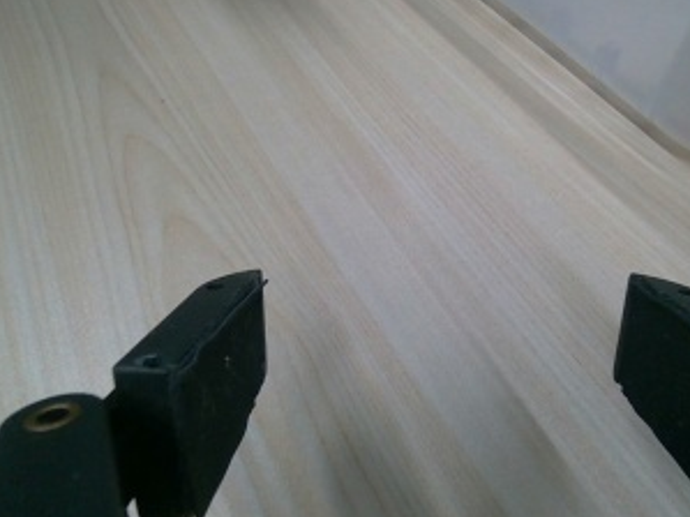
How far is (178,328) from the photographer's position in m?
0.074

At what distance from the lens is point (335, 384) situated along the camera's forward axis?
13.1 cm

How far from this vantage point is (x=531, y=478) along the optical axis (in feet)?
0.375

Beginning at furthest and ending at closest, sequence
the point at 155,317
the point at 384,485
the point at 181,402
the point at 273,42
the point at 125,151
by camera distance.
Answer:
the point at 273,42, the point at 125,151, the point at 155,317, the point at 384,485, the point at 181,402

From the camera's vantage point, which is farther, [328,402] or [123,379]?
[328,402]

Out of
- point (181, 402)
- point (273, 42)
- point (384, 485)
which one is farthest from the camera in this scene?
point (273, 42)

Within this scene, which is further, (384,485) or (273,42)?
(273,42)

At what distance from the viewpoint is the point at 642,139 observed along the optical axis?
0.169 metres

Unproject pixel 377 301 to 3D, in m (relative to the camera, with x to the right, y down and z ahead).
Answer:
(0.010, 0.012, 0.143)

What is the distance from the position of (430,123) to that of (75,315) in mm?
129

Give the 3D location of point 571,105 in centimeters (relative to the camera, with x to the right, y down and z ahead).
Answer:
(8.5, -5.7, 18.0)

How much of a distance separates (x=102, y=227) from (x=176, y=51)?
8.8 cm

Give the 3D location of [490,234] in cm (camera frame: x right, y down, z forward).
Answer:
(4.5, -0.8, 15.2)

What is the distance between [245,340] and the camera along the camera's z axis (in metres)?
0.084

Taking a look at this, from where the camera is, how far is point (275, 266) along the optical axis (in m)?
0.152

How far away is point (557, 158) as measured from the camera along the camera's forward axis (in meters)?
0.167

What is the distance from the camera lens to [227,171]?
0.174 m

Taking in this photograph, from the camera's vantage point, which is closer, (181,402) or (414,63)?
(181,402)

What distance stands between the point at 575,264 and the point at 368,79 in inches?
4.17

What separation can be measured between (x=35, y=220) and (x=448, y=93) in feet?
0.485

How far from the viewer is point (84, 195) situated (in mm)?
173

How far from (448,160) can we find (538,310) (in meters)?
0.061
